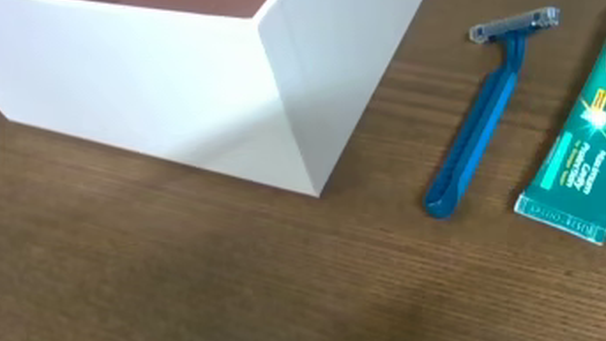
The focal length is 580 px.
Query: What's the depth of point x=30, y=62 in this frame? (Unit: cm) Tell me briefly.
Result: Point x=30, y=62 sits 27.2cm from the camera.
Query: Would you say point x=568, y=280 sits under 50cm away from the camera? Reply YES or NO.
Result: YES
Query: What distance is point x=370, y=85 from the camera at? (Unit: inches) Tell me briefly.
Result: The distance from the camera to point x=370, y=85 is 11.1in.
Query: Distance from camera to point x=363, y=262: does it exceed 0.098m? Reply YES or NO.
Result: YES
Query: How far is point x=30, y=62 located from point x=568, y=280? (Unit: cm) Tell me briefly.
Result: Point x=30, y=62 and point x=568, y=280 sit about 24.6cm from each other.
